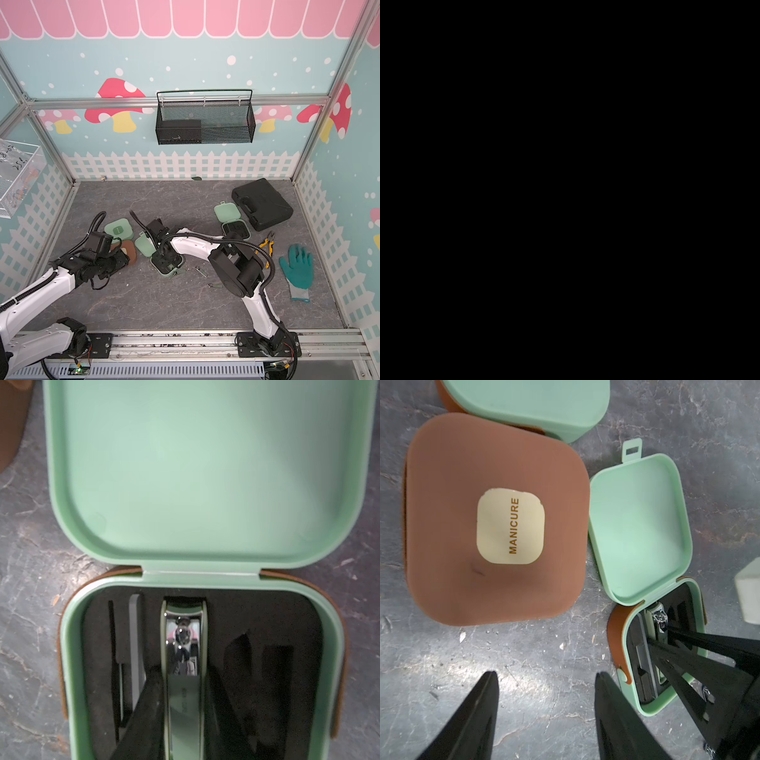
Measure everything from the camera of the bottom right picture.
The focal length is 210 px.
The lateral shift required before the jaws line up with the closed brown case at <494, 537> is 2.8 cm left.
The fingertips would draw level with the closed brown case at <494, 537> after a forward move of 5.1 cm.
